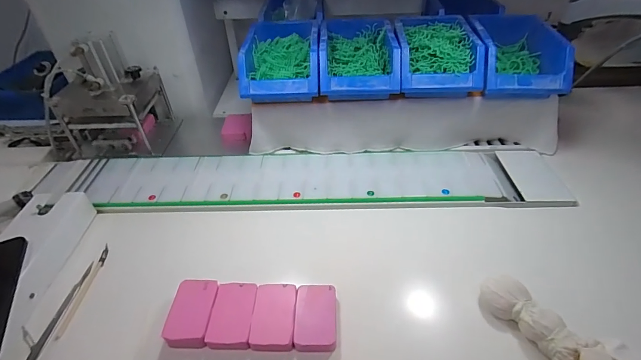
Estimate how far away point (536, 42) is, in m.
0.550
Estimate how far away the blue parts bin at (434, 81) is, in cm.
57.7
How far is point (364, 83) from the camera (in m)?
0.551
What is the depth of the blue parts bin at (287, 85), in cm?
58.9
